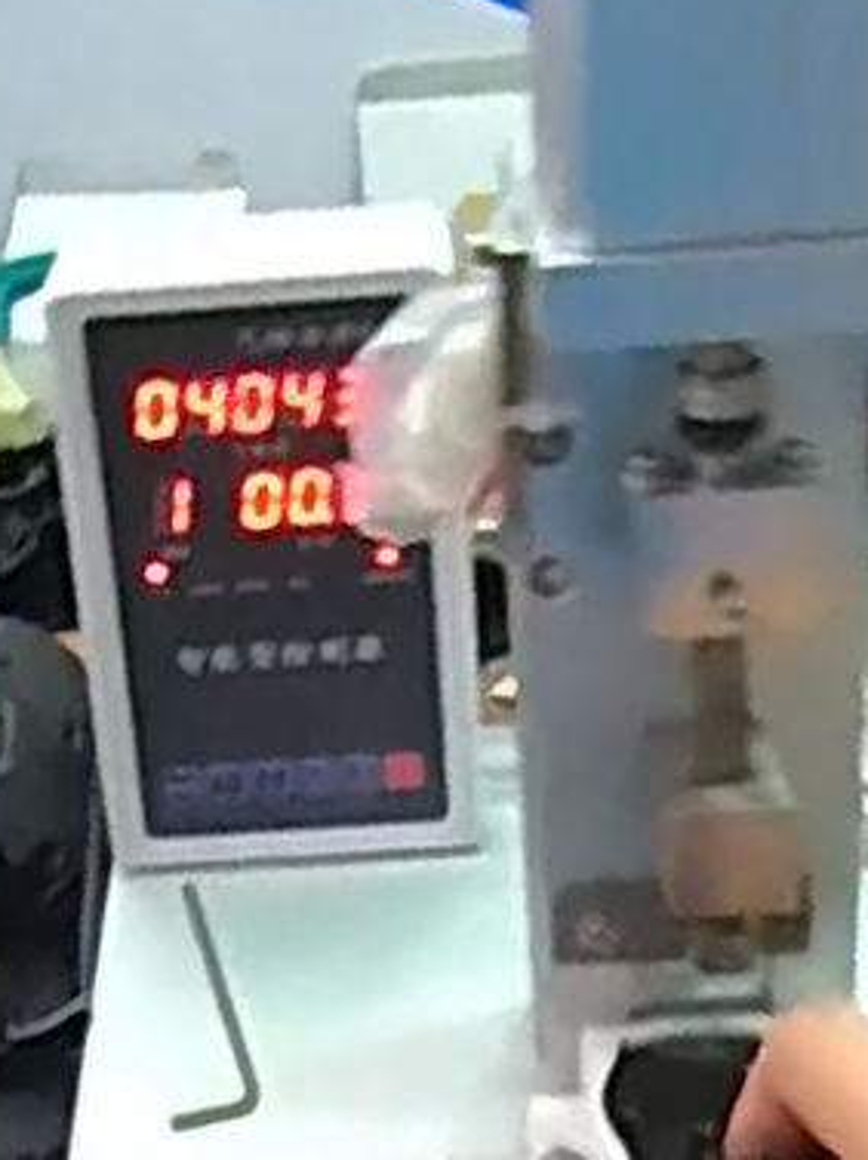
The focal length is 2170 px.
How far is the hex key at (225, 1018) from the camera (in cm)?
58.0
